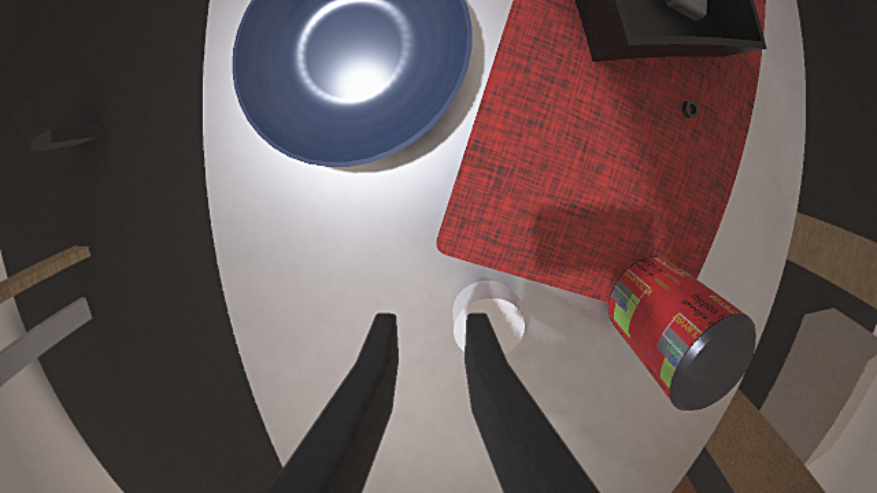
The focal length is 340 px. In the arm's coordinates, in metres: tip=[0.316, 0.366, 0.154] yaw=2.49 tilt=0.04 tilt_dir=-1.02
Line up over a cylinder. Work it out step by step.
Cylinder: pixel (496, 308)
Going straight down, the gripper lands at: (439, 231)
Error right in the picture ≈ 0.040 m
Error up in the picture ≈ -0.045 m
Picture right, in the arm's axes = (cos(yaw), sin(yaw)) = (cos(2.49), sin(2.49)) = (-0.795, 0.606)
Picture up, in the arm's axes = (-sin(yaw), cos(yaw)) = (-0.606, -0.795)
Move = error right * picture right + error up * picture up = 0.040 * (-0.795, 0.606) + (-0.045) * (-0.606, -0.795) = (-0.005, 0.060) m
New position = tip + move = (0.316, 0.366) + (-0.005, 0.060) = (0.311, 0.426) m
Distance to move = sqrt((-0.005)^2 + 0.060^2) = 0.060 m
Lined up before moving (within 0.02 m)? 0.060 >= 0.02, so no
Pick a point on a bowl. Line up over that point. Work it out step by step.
Bowl: pixel (348, 74)
Going straight down, the gripper lands at: (439, 231)
Error right in the picture ≈ -0.062 m
Error up in the picture ≈ 0.113 m
Picture right, in the arm's axes = (cos(yaw), sin(yaw)) = (cos(2.49), sin(2.49)) = (-0.795, 0.606)
Picture up, in the arm's axes = (-sin(yaw), cos(yaw)) = (-0.606, -0.795)
Move = error right * picture right + error up * picture up = -0.062 * (-0.795, 0.606) + 0.113 * (-0.606, -0.795) = (-0.019, -0.127) m
New position = tip + move = (0.316, 0.366) + (-0.019, -0.127) = (0.297, 0.239) m
Distance to move = sqrt((-0.019)^2 + (-0.127)^2) = 0.128 m
Lined up before moving (within 0.02 m)? 0.128 >= 0.02, so no
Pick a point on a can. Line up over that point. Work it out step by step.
Can: pixel (681, 332)
Going straight down, the gripper lands at: (439, 231)
Error right in the picture ≈ 0.144 m
Error up in the picture ≈ -0.032 m
Picture right, in the arm's axes = (cos(yaw), sin(yaw)) = (cos(2.49), sin(2.49)) = (-0.795, 0.606)
Picture up, in the arm's axes = (-sin(yaw), cos(yaw)) = (-0.606, -0.795)
Move = error right * picture right + error up * picture up = 0.144 * (-0.795, 0.606) + (-0.032) * (-0.606, -0.795) = (-0.095, 0.113) m
New position = tip + move = (0.316, 0.366) + (-0.095, 0.113) = (0.221, 0.479) m
Distance to move = sqrt((-0.095)^2 + 0.113^2) = 0.148 m
Lined up before moving (within 0.02 m)? 0.148 >= 0.02, so no
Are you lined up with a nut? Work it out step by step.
Nut: pixel (692, 108)
Going straight down, the gripper lands at: (439, 231)
Error right in the picture ≈ 0.200 m
Error up in the picture ≈ 0.107 m
Picture right, in the arm's axes = (cos(yaw), sin(yaw)) = (cos(2.49), sin(2.49)) = (-0.795, 0.606)
Picture up, in the arm's axes = (-sin(yaw), cos(yaw)) = (-0.606, -0.795)
Move = error right * picture right + error up * picture up = 0.200 * (-0.795, 0.606) + 0.107 * (-0.606, -0.795) = (-0.224, 0.036) m
New position = tip + move = (0.316, 0.366) + (-0.224, 0.036) = (0.092, 0.402) m
Distance to move = sqrt((-0.224)^2 + 0.036^2) = 0.227 m
Lined up (within 0.02 m)? 0.227 >= 0.02, so no
